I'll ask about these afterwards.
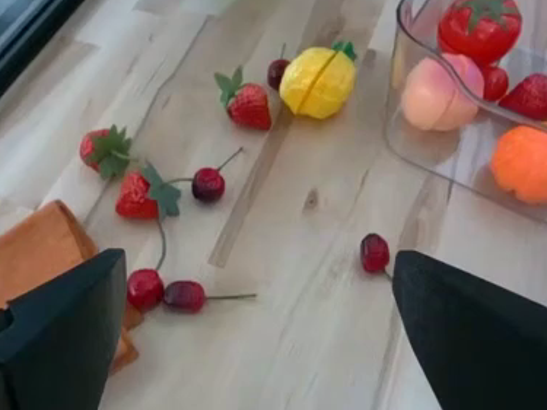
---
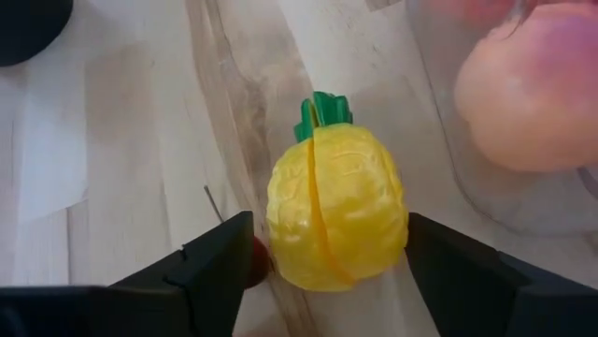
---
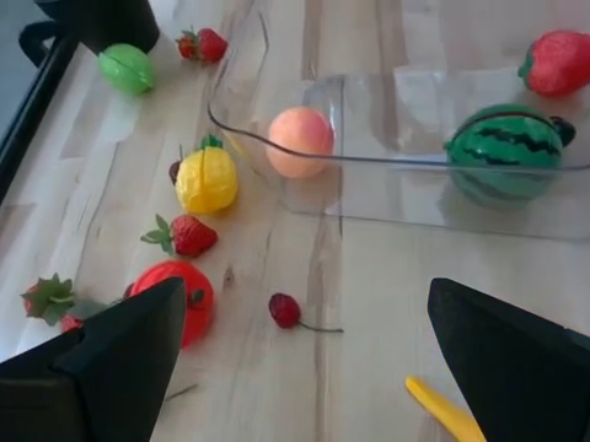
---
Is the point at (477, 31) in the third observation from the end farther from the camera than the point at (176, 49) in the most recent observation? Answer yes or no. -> No.
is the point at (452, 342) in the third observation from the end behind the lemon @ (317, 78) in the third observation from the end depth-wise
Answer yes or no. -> No.
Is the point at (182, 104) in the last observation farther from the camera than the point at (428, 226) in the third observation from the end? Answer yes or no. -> Yes.
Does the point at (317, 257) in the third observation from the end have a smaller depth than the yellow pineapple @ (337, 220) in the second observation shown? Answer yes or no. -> No.
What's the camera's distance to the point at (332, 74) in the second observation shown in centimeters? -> 15.6 cm.
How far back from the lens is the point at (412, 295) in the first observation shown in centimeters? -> 10.3 cm.
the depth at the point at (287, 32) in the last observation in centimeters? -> 42.5 cm.
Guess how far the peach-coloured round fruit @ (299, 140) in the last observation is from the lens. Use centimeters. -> 28.7 cm.
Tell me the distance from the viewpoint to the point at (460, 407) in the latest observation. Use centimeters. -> 22.4 cm.
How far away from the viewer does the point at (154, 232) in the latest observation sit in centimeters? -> 29.6 cm.
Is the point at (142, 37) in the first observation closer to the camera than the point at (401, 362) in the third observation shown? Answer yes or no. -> No.
